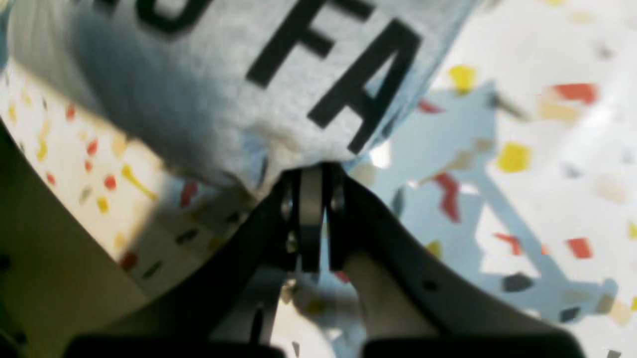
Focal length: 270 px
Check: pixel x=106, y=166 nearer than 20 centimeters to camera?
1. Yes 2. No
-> 1
